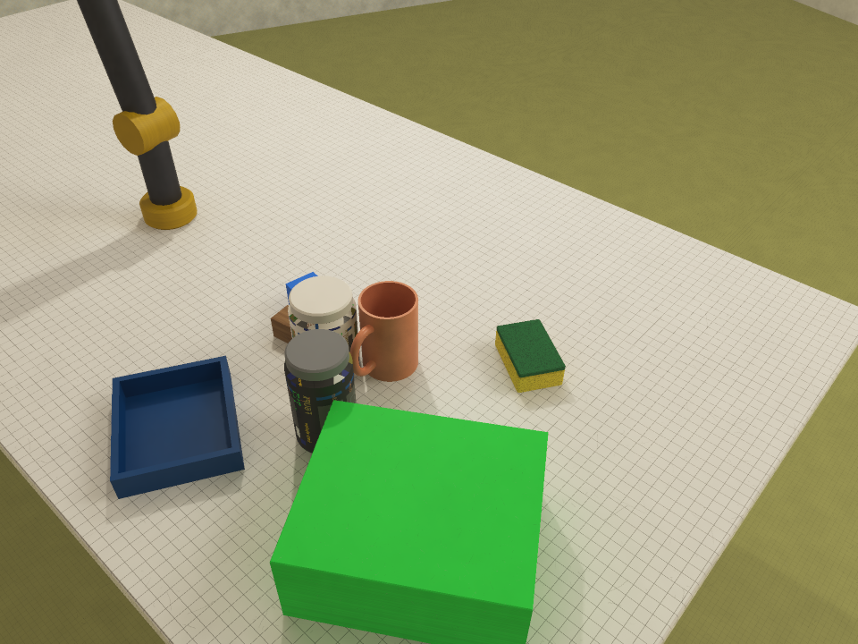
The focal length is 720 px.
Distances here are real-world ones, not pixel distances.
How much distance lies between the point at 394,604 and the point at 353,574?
4.6cm

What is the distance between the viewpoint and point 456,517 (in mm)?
615

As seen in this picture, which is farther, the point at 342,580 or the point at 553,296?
the point at 553,296

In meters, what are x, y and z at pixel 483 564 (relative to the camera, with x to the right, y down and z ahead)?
(0.043, 0.195, 0.582)

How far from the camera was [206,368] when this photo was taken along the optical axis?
840mm

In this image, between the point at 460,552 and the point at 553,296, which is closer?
the point at 460,552

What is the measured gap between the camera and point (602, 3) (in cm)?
378.1

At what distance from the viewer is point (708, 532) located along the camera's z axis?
707 mm

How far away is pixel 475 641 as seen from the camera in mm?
605

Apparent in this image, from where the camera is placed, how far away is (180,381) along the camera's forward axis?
2.759 feet

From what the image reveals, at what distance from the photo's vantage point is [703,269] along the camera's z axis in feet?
3.370

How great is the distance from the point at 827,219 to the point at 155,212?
203.4 cm

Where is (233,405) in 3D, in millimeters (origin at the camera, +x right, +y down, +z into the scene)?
(-214, 92, 794)

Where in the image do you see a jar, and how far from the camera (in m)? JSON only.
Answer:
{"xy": [316, 380], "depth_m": 0.697}

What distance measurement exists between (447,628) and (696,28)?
3600 millimetres

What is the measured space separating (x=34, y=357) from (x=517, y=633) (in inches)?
26.17

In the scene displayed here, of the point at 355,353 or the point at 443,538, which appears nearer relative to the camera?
the point at 443,538

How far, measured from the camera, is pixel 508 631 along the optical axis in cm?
58.3

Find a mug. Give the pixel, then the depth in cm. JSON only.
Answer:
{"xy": [387, 334], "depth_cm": 80.8}
